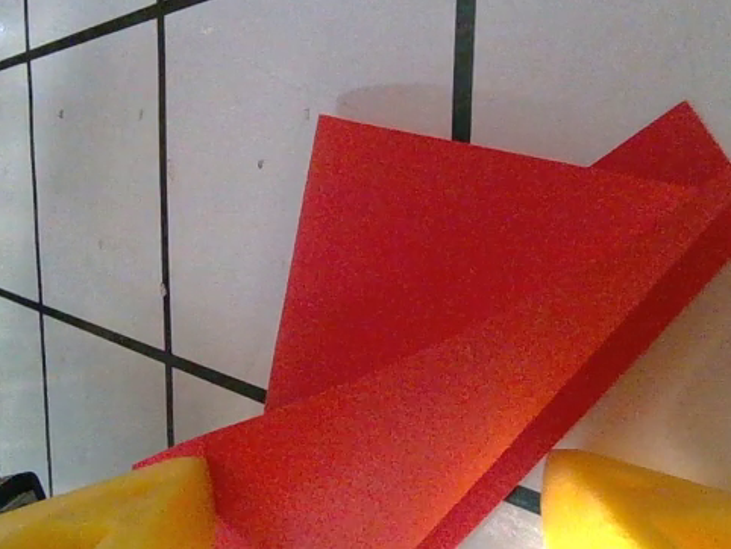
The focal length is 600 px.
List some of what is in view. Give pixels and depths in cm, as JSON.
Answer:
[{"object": "folded layers", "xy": [483, 288], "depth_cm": 9.7}]

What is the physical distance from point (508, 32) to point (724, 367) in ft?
0.196

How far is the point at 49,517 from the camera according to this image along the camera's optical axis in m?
0.072

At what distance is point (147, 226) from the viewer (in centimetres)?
17.9

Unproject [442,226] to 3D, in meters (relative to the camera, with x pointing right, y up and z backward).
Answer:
(0.013, 0.008, -0.102)

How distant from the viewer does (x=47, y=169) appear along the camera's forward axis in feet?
0.740

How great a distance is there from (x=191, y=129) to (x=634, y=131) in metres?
0.114

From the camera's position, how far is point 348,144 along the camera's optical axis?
0.119 meters

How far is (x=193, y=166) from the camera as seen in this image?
16.0 centimetres

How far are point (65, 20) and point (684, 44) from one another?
0.658 feet

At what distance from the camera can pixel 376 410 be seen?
91 millimetres

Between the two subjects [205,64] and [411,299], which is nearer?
[411,299]

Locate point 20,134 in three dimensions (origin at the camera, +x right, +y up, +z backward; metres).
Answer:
(-0.141, 0.057, -0.241)

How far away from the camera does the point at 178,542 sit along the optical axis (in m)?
0.080

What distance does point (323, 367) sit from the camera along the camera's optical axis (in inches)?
4.98

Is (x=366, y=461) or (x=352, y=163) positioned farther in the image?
(x=352, y=163)

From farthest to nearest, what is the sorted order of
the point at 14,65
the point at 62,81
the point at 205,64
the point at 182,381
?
the point at 14,65 → the point at 62,81 → the point at 182,381 → the point at 205,64

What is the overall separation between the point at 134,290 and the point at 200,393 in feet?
0.145
